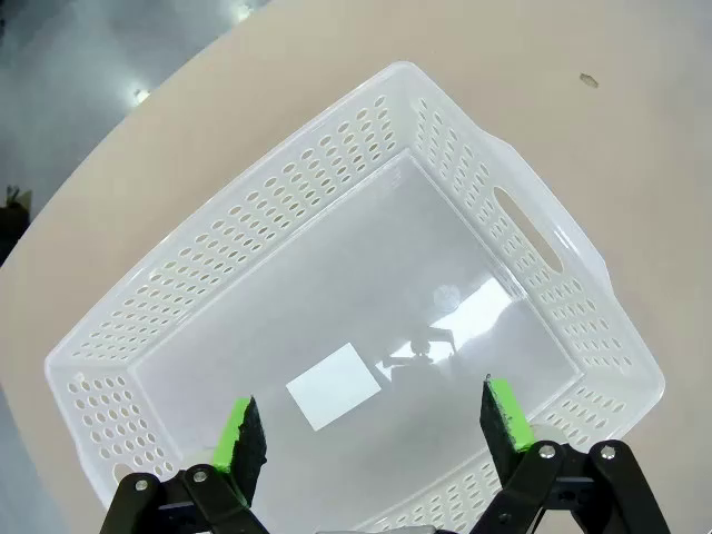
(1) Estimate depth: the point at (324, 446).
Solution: roughly 9.3 inches
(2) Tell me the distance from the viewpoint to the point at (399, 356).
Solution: roughly 9.4 inches
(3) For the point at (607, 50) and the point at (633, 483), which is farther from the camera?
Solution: the point at (607, 50)
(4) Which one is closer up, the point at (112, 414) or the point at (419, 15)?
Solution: the point at (112, 414)
